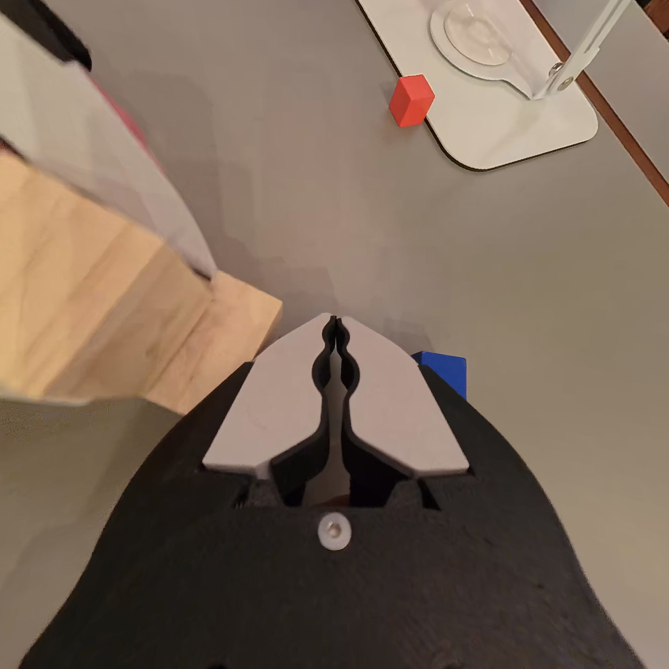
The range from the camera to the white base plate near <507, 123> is two hundred twenty-five millimetres.
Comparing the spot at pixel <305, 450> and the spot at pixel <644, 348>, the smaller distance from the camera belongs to the spot at pixel <305, 450>.
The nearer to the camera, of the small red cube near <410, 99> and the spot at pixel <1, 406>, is the spot at pixel <1, 406>.
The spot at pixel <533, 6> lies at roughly two hundred seventy-eight millimetres from the camera.
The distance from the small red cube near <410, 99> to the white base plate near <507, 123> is ninety-six millimetres.
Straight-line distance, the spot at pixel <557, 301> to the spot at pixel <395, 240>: one hundred twenty-three millimetres.
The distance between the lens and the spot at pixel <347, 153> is one hundred ninety-three millimetres.
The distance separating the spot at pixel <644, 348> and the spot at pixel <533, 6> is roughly three hundred forty-five millimetres.
